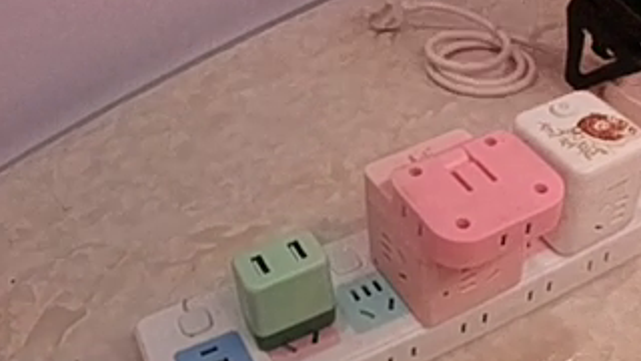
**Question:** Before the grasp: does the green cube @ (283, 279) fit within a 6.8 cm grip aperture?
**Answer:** Yep.

